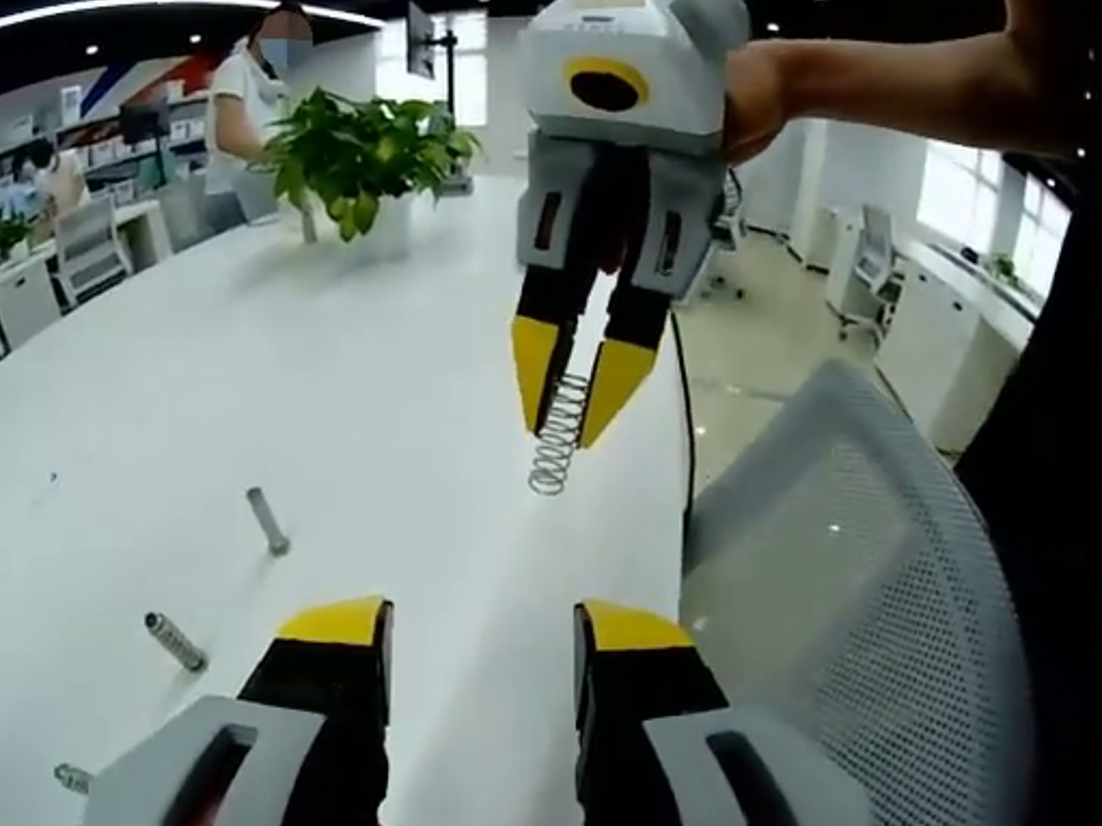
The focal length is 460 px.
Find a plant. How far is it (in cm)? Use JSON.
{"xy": [346, 154], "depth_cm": 63.4}
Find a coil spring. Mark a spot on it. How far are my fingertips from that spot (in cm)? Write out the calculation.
Where the fingertips would meet: pixel (504, 609), depth ≈ 11.6 cm
Coil spring: pixel (561, 428), depth ≈ 18.6 cm
Forward = object depth - fingertip depth = 18.6 - 11.6 = 7.0 cm
Right of the fingertips ≈ 2.5 cm
Down from the fingertips ≈ -4.5 cm
Total distance = sqrt(forward^2 + right^2 + down^2) = sqrt(7.0^2 + 2.5^2 + (-4.5)^2) = 8.7 cm
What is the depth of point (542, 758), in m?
0.181
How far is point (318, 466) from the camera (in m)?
0.360
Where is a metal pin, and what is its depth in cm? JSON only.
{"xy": [169, 635], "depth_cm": 17.8}
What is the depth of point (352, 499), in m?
0.333
